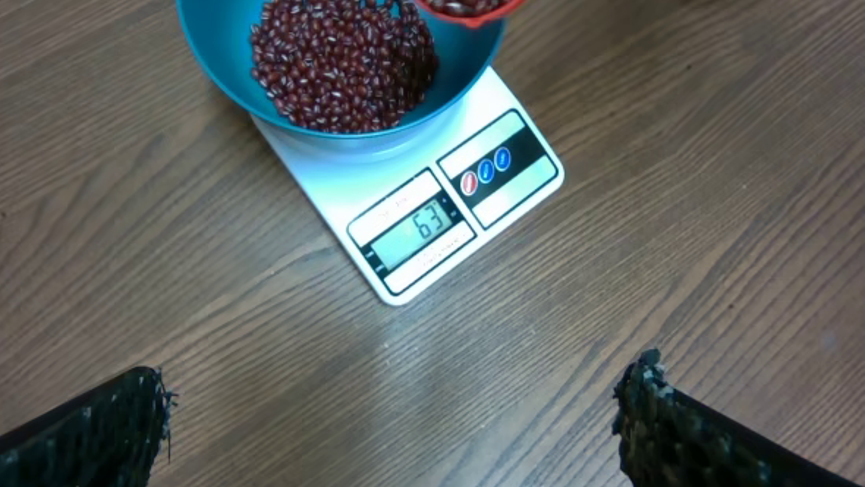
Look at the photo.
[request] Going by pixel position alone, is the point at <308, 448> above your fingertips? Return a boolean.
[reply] false
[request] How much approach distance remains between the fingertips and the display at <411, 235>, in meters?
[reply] 0.20
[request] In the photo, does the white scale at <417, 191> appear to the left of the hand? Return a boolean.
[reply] false
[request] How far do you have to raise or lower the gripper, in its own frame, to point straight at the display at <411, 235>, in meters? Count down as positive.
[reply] 0.07
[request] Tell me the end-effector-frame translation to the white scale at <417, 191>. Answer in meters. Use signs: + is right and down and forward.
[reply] [0.01, 0.04, 0.21]
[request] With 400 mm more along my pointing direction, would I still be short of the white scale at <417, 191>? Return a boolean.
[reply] false
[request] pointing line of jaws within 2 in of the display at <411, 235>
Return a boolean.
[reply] false
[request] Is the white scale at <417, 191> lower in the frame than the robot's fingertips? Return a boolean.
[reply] false
